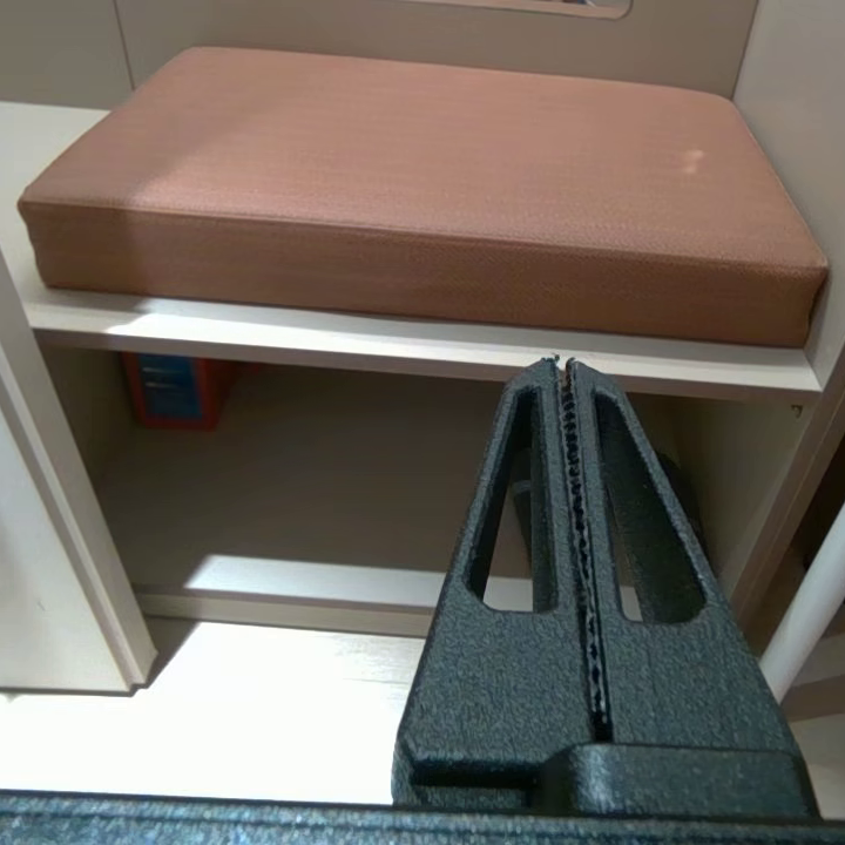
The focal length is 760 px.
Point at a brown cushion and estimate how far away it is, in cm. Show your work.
Location: (298, 180)
Opposite edges: (55, 161), (802, 221)
Apparent size = √((802 - 55)² + (221 - 161)²) = 749 px
Actual size ≈ 67.3 cm
Depth = focal length · actual size / apparent size = 760 · 67.3 / 749 = 68.3 cm
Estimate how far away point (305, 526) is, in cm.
96.2
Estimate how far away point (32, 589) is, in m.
0.72
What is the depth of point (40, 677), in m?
0.81
